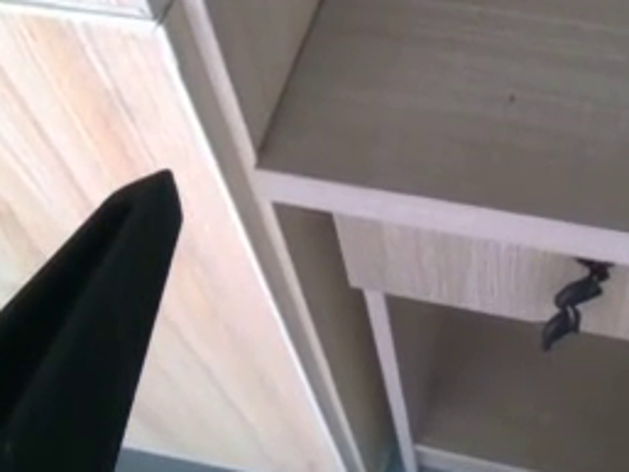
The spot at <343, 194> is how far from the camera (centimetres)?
38.5 centimetres.

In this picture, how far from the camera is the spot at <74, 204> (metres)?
0.447 metres.

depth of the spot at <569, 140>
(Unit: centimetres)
37.5 centimetres.

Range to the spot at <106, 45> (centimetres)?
32.5 centimetres.

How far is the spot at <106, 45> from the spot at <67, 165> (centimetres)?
10.5 centimetres.

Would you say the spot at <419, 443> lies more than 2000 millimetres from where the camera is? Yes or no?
No.

